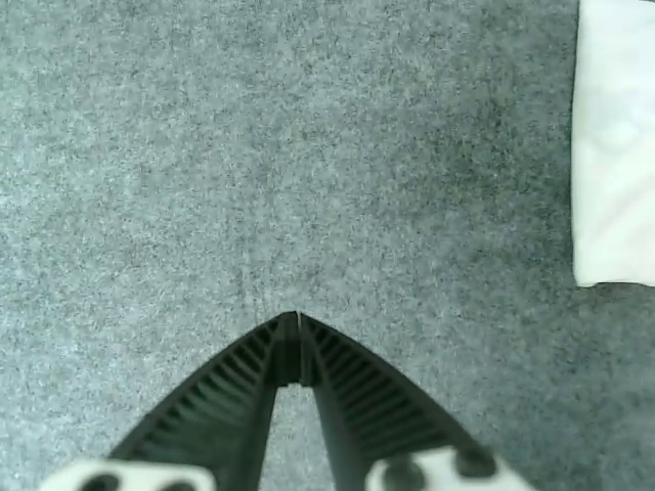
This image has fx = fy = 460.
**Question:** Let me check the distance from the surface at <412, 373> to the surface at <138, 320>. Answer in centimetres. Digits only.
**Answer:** 16.3

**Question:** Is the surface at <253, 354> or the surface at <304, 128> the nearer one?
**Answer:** surface at <253, 354>

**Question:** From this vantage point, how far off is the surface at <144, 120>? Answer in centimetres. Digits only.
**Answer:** 27.2

